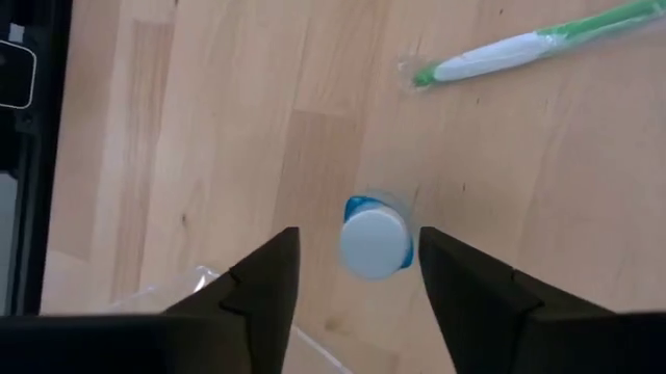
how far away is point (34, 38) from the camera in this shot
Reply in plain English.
Measured from the camera, point (34, 38) is 9.5 inches away.
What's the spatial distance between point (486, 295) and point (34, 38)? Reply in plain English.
A straight line from point (486, 295) to point (34, 38) would be 12.8 inches long.
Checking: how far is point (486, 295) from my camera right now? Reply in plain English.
The camera sees point (486, 295) at a depth of 2.7 inches.
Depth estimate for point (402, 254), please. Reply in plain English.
The photo places point (402, 254) at a depth of 4.6 inches.
